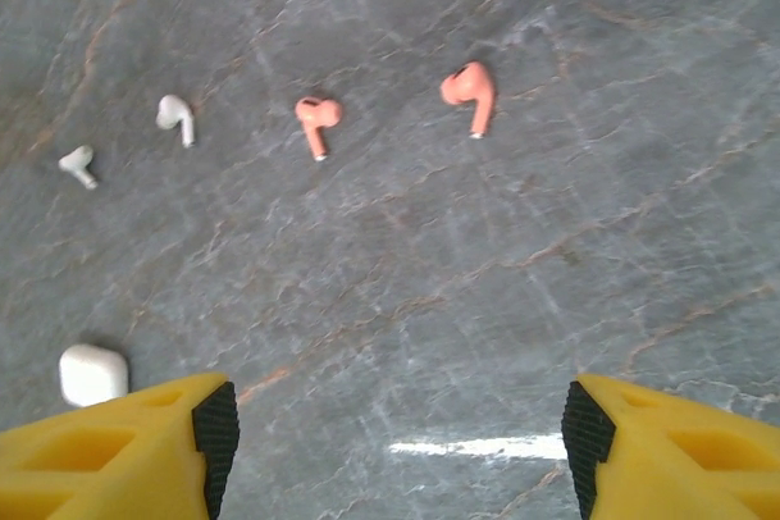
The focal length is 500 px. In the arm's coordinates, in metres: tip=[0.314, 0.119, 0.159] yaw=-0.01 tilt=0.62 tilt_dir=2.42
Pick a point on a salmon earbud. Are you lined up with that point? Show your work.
Salmon earbud: pixel (471, 83)
Going straight down, the gripper lands at: (556, 270)
Error right in the picture ≈ -0.034 m
Error up in the picture ≈ 0.081 m
Picture right, in the arm's axes = (cos(yaw), sin(yaw)) = (cos(-0.01), sin(-0.01)) = (1.000, -0.010)
Picture up, in the arm's axes = (-sin(yaw), cos(yaw)) = (0.010, 1.000)
Move = error right × picture right + error up × picture up = -0.034 × (1.000, -0.010) + 0.081 × (0.010, 1.000) = (-0.033, 0.081) m
Goal = tip + move = (0.314, 0.119) + (-0.033, 0.081) = (0.281, 0.200) m
Distance to move = √((-0.033)² + 0.081²) = 0.087 m
Lined up (within 0.02 m)? 0.087 ≥ 0.02, so no
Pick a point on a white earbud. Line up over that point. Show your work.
White earbud: pixel (172, 113)
Going straight down, the gripper lands at: (556, 270)
Error right in the picture ≈ -0.226 m
Error up in the picture ≈ 0.081 m
Picture right, in the arm's axes = (cos(yaw), sin(yaw)) = (cos(-0.01), sin(-0.01)) = (1.000, -0.010)
Picture up, in the arm's axes = (-sin(yaw), cos(yaw)) = (0.010, 1.000)
Move = error right × picture right + error up × picture up = -0.226 × (1.000, -0.010) + 0.081 × (0.010, 1.000) = (-0.225, 0.083) m
Goal = tip + move = (0.314, 0.119) + (-0.225, 0.083) = (0.089, 0.202) m
Distance to move = √((-0.225)² + 0.083²) = 0.240 m
Already lined up (within 0.02 m)? 0.240 ≥ 0.02, so no
